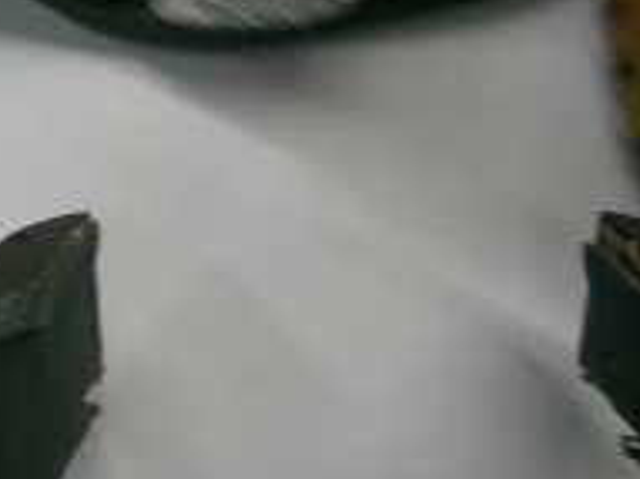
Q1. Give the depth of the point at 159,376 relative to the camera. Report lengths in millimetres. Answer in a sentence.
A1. The point at 159,376 appears at a camera distance of 109 millimetres.

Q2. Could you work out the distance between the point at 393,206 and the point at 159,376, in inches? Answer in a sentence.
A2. A string stretched from the point at 393,206 to the point at 159,376 would measure 1.9 inches.

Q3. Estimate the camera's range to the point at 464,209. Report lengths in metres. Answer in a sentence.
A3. In camera coordinates, the point at 464,209 has a depth of 0.129 metres.

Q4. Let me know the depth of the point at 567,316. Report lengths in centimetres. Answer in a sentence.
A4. The point at 567,316 has a depth from the camera of 12.0 centimetres.

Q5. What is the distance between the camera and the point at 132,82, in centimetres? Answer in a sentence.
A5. From where the picture was taken, the point at 132,82 is about 13.8 centimetres away.

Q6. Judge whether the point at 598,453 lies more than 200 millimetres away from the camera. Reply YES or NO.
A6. NO

